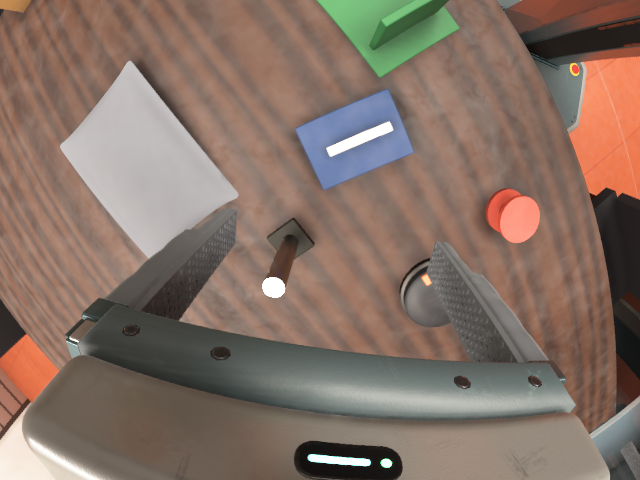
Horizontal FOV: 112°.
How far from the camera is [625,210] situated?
681 millimetres

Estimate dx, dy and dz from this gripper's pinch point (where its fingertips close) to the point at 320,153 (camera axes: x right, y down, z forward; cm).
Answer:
(-0.9, -11.2, 19.8)

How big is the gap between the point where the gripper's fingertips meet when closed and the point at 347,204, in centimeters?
25.1

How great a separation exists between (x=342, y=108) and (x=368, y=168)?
8.4 cm

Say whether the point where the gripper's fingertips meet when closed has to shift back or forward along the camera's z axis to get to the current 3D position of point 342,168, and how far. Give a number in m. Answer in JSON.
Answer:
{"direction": "forward", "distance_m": 0.204}

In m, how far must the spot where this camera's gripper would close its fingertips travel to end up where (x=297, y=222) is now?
0.251

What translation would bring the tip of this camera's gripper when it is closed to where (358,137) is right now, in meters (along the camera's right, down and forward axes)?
(0.037, -0.126, 0.175)

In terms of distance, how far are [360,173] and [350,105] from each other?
0.089 meters

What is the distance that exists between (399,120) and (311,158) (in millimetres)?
123

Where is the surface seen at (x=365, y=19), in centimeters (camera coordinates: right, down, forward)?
(5.9, -28.5, 35.3)

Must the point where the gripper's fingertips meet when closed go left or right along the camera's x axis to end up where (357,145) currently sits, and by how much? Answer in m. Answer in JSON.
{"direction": "right", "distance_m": 0.038}

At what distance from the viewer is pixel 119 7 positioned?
1.146ft

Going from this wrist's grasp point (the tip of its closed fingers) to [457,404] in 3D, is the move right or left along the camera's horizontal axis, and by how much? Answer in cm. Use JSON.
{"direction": "right", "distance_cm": 2.1}

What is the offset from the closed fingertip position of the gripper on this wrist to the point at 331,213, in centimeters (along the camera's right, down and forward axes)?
(0.7, -3.9, 25.0)

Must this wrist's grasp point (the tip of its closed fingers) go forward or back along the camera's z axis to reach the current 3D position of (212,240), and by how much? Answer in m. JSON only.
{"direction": "back", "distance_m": 0.046}

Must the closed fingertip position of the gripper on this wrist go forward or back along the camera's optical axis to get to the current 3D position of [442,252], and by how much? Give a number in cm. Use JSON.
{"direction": "back", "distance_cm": 1.9}

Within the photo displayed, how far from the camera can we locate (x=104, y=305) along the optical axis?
0.290 ft

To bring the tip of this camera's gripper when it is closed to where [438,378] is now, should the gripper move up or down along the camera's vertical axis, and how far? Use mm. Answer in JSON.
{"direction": "down", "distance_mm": 32}

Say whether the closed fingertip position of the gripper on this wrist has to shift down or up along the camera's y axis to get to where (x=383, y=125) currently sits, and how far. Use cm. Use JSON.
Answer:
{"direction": "up", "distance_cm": 14.1}

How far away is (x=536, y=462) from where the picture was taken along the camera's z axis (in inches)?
1.78
